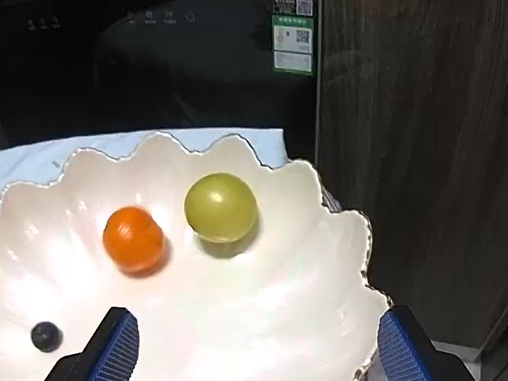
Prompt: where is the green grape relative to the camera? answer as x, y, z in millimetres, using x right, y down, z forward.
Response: (-23, 8, 275)

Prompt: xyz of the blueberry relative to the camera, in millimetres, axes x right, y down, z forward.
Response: (-138, 87, 243)

